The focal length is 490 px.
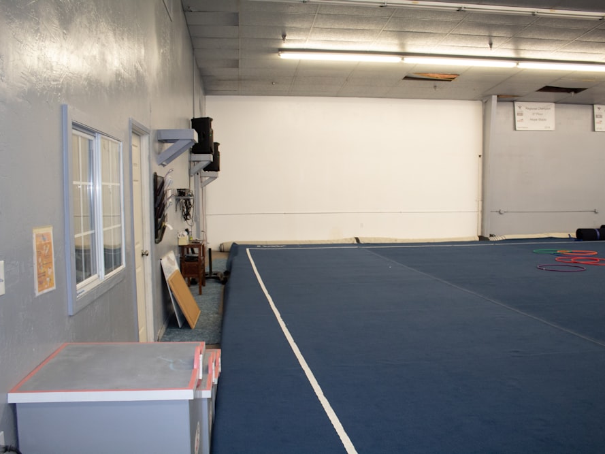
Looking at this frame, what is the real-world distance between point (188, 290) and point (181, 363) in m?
3.95

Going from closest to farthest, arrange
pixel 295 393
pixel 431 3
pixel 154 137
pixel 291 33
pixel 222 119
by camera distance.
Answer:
pixel 295 393
pixel 154 137
pixel 431 3
pixel 291 33
pixel 222 119

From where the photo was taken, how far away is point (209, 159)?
7474mm

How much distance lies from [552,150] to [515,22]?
6.57 m

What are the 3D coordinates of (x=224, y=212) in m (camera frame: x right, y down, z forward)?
(-1.88, -0.34, 11.78)

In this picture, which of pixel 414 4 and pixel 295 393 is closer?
pixel 295 393

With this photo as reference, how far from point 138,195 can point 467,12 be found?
5340 millimetres

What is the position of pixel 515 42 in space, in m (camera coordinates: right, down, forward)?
(3.63, -3.15, 8.27)

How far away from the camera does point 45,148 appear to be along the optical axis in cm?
214

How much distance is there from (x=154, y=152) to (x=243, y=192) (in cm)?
692

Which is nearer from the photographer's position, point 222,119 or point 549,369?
point 549,369

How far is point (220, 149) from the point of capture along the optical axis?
38.4 feet

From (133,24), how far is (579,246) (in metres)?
10.7

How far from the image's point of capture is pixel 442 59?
8.85m

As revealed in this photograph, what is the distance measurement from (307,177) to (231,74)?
3.16 m

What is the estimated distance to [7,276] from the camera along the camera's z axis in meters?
1.79

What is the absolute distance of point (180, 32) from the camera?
22.5 ft

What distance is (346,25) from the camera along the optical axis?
746 centimetres

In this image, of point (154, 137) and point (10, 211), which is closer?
point (10, 211)

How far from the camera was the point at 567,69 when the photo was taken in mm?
9530

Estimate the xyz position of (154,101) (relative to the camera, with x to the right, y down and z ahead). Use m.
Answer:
(-1.46, -1.24, 4.84)

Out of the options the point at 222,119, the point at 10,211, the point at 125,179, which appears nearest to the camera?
the point at 10,211

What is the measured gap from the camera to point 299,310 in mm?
5068
